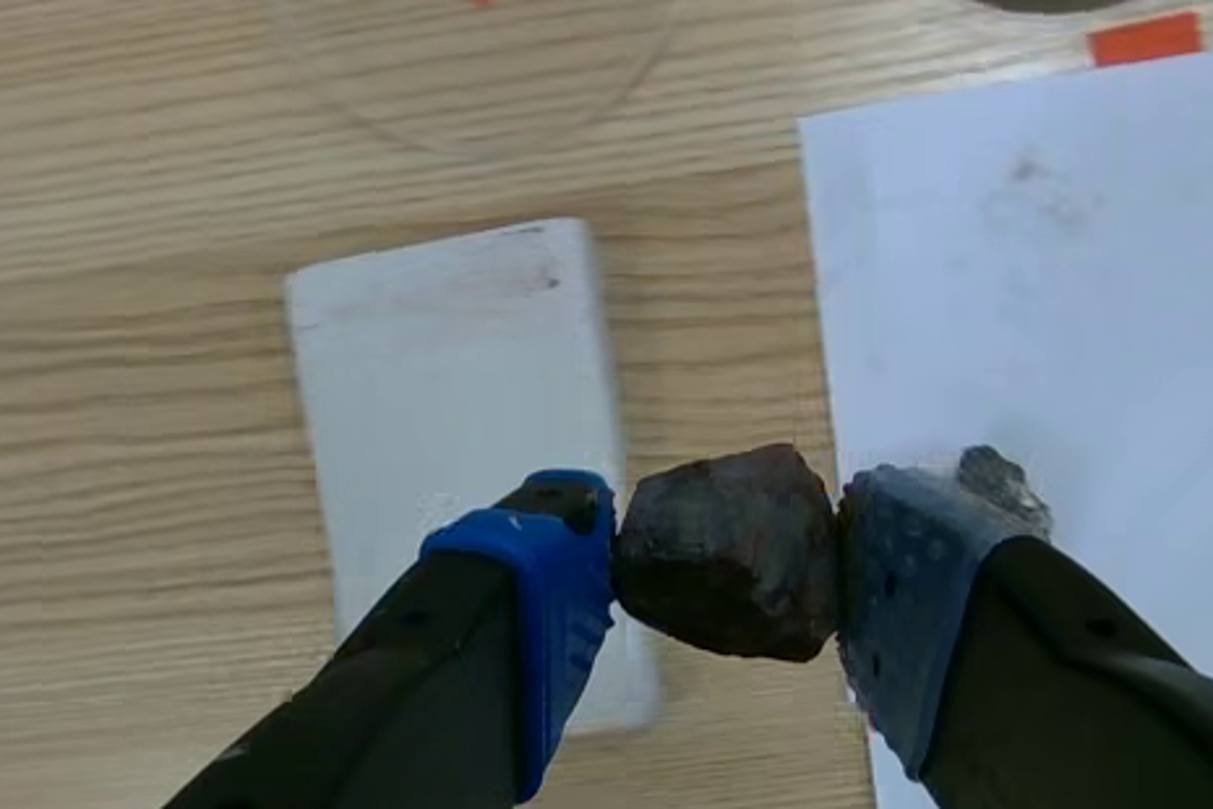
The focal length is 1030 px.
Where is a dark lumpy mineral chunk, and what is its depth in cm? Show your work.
Pixel: (726, 559)
Edge pixels: (614, 553), (836, 553)
Size in pixels = 836 - 614 = 222 px
Real size ≈ 2.7 cm
Distance = focal length × real size / size in pixels = 1030 × 2.7 / 222 = 12.5 cm
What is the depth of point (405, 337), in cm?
19.3
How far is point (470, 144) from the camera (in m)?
0.20
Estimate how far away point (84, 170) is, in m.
0.21
